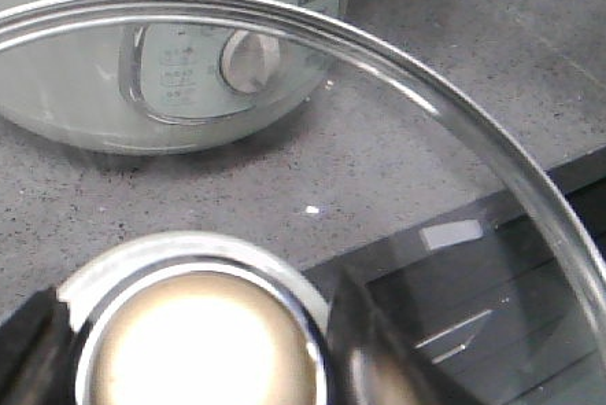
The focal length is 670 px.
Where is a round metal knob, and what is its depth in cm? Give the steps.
Pixel: (250, 54)
Edges: (221, 56), (275, 69)
Apparent size = sqrt((275 - 221)^2 + (69 - 56)^2) = 56 px
Actual size: about 2.8 cm
Distance = focal length * actual size / apparent size = 670 * 2.8 / 56 = 33.5 cm
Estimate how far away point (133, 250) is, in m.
0.125
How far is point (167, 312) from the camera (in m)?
0.109
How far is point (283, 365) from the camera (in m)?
0.106
